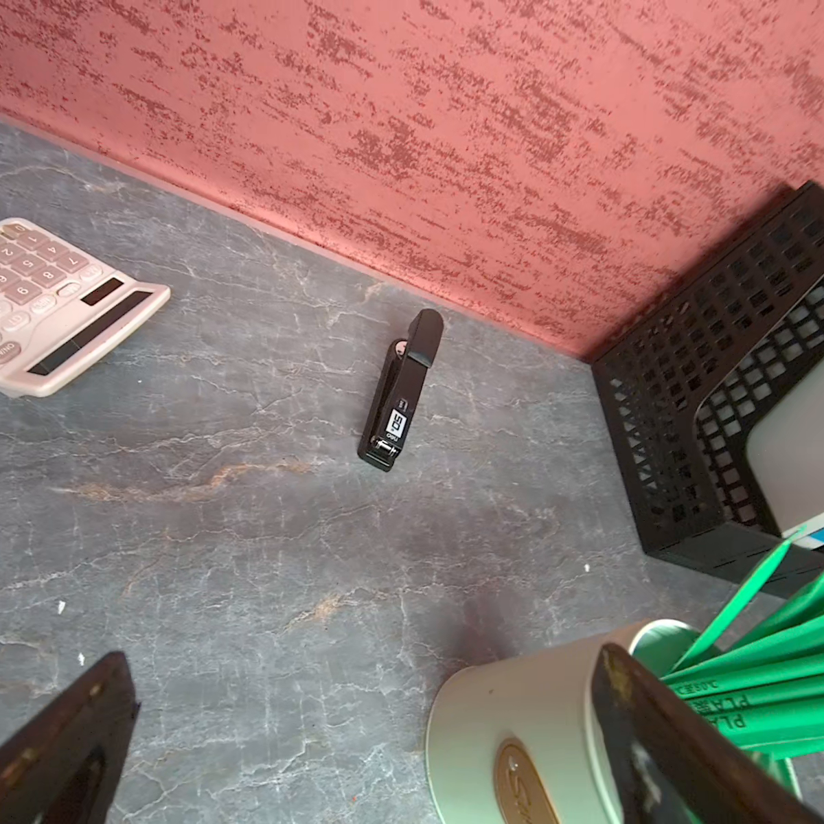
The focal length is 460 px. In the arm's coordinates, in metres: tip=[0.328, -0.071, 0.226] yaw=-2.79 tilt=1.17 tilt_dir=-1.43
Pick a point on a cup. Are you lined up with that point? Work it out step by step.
Cup: pixel (513, 721)
Where the gripper would land if it went straight down: (192, 743)
Offset right in the picture: about 0.139 m
Offset up in the picture: about 0.007 m
Picture right, in the arm's axes = (cos(yaw), sin(yaw)) = (cos(-2.79), sin(-2.79)) = (-0.939, -0.344)
Picture up, in the arm's axes = (-sin(yaw), cos(yaw)) = (0.344, -0.939)
Move = offset right * picture right + offset up * picture up = 0.139 * (-0.939, -0.344) + 0.007 * (0.344, -0.939) = (-0.128, -0.054) m
Goal = tip + move = (0.328, -0.071) + (-0.128, -0.054) = (0.200, -0.125) m
Distance to move = sqrt((-0.128)^2 + (-0.054)^2) = 0.139 m
Lined up (within 0.02 m)? 0.139 >= 0.02, so no
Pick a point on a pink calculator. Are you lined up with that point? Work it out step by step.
Pink calculator: pixel (15, 307)
Where the gripper would land if it went straight down: (192, 743)
Offset right in the picture: about -0.165 m
Offset up in the picture: about 0.221 m
Picture right, in the arm's axes = (cos(yaw), sin(yaw)) = (cos(-2.79), sin(-2.79)) = (-0.939, -0.344)
Picture up, in the arm's axes = (-sin(yaw), cos(yaw)) = (0.344, -0.939)
Move = offset right * picture right + offset up * picture up = -0.165 * (-0.939, -0.344) + 0.221 * (0.344, -0.939) = (0.231, -0.151) m
Goal = tip + move = (0.328, -0.071) + (0.231, -0.151) = (0.559, -0.222) m
Distance to move = sqrt(0.231^2 + (-0.151)^2) = 0.276 m
Lined up (within 0.02 m)? 0.276 >= 0.02, so no
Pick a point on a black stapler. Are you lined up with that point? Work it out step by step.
Black stapler: pixel (399, 393)
Where the gripper would land if it went straight down: (192, 743)
Offset right in the picture: about 0.116 m
Offset up in the picture: about 0.231 m
Picture right, in the arm's axes = (cos(yaw), sin(yaw)) = (cos(-2.79), sin(-2.79)) = (-0.939, -0.344)
Picture up, in the arm's axes = (-sin(yaw), cos(yaw)) = (0.344, -0.939)
Move = offset right * picture right + offset up * picture up = 0.116 * (-0.939, -0.344) + 0.231 * (0.344, -0.939) = (-0.029, -0.257) m
Goal = tip + move = (0.328, -0.071) + (-0.029, -0.257) = (0.299, -0.328) m
Distance to move = sqrt((-0.029)^2 + (-0.257)^2) = 0.259 m
Lined up (within 0.02 m)? 0.259 >= 0.02, so no
